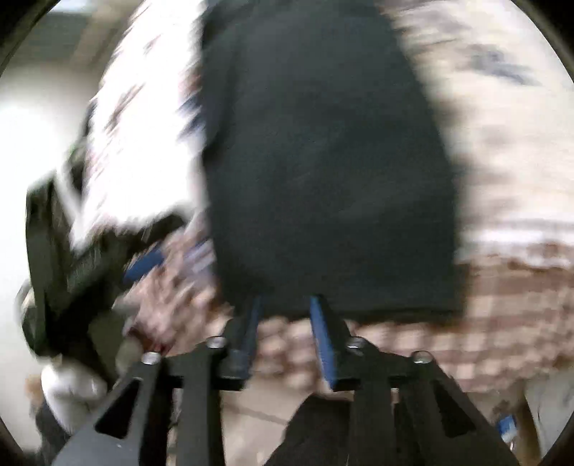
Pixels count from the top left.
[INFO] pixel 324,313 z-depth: 10.3 centimeters
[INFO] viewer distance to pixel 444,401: 4.7 centimeters
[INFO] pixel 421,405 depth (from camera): 4.7 centimeters
